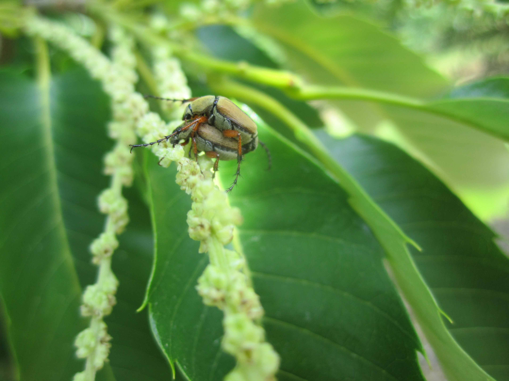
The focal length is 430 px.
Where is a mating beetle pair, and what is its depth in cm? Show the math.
Location: (215, 131)
Opposite edges: (147, 95), (268, 151)
Apparent span = sqrt((268 - 147)^2 + (151 - 95)^2) = 133 px
True span ≈ 1.6 cm
Distance = focal length * true span / apparent span = 430 * 1.6 / 133 = 5.2 cm
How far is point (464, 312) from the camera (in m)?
0.059
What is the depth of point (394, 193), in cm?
6.6
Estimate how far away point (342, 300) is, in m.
0.051
